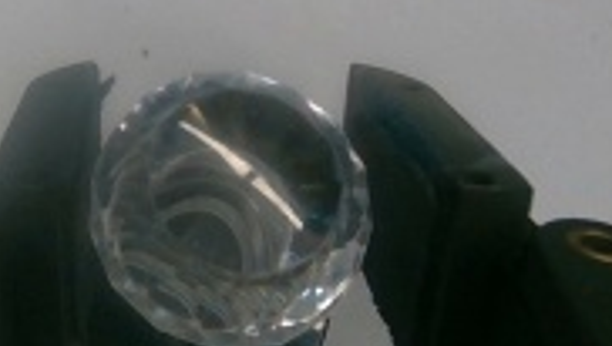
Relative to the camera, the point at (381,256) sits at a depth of 0.095 metres.
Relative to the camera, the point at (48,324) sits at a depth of 0.077 metres.
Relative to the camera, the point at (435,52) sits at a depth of 0.189 metres.
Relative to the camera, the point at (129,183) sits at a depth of 0.088 metres.
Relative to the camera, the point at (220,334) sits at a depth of 0.086 metres.
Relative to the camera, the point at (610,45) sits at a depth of 0.204 metres.
